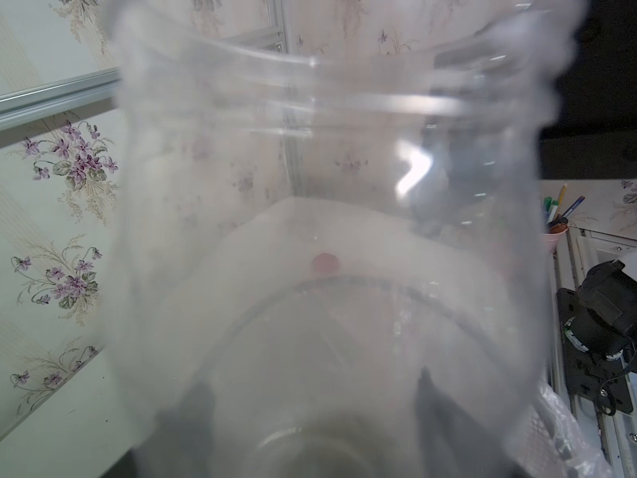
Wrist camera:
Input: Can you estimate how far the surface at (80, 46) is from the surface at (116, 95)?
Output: 71 millimetres
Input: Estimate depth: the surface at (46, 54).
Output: 380 millimetres
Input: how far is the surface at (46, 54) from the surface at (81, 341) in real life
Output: 449 millimetres
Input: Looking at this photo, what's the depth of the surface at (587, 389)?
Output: 397 millimetres
